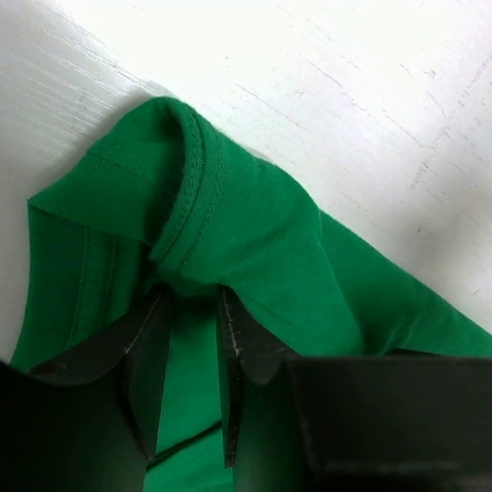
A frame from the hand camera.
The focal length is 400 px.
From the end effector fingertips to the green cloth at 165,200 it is 4.2 cm.
